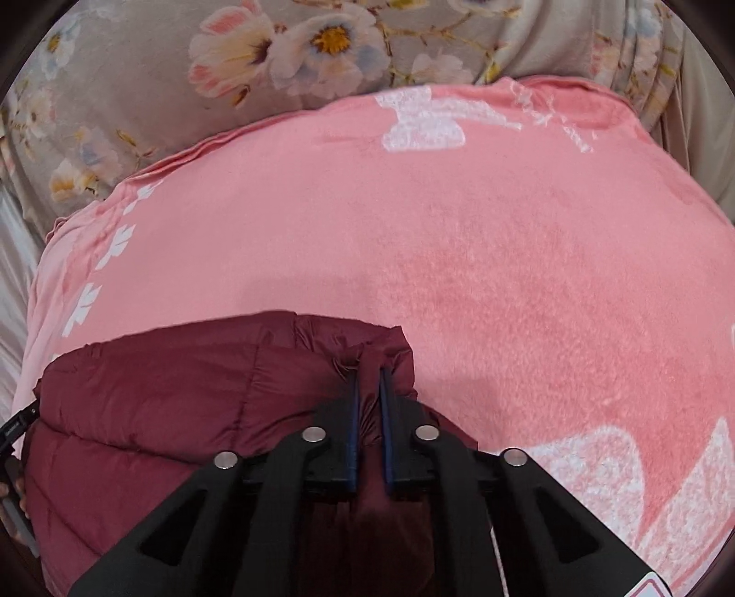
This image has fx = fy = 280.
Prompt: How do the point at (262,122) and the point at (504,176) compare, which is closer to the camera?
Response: The point at (504,176)

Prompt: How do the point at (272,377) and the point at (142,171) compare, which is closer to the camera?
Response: The point at (272,377)

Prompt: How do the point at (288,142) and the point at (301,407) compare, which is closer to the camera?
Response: The point at (301,407)

